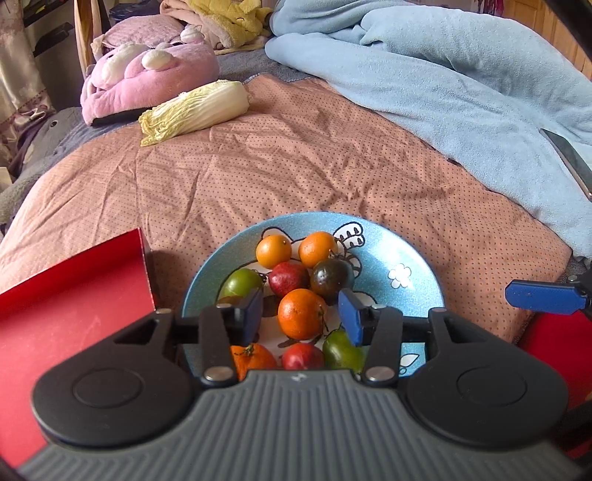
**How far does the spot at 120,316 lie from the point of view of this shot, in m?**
0.206

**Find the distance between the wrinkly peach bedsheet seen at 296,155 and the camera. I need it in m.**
0.367

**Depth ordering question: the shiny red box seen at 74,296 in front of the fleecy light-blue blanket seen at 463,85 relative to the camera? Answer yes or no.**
Yes.

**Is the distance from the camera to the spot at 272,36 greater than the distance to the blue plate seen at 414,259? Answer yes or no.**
Yes.

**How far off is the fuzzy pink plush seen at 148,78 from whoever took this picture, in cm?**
44.6

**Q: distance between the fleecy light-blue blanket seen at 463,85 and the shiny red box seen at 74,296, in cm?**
60.5

